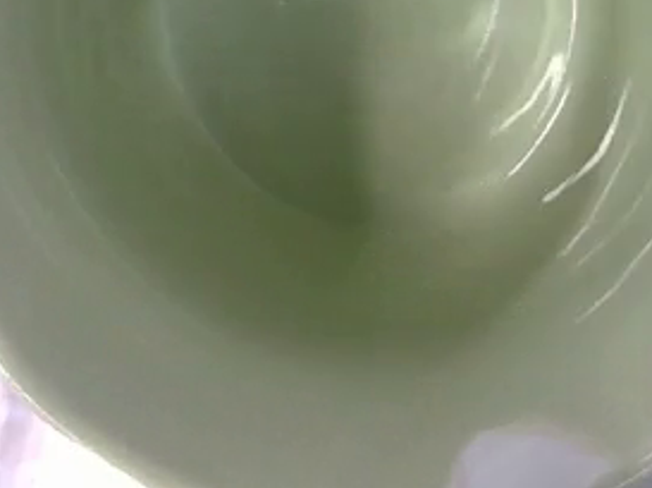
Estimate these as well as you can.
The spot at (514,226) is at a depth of 14 cm.
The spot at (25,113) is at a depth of 11 cm.
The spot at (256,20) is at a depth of 15 cm.
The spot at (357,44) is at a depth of 15 cm.
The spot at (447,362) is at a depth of 12 cm.
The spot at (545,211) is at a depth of 14 cm.
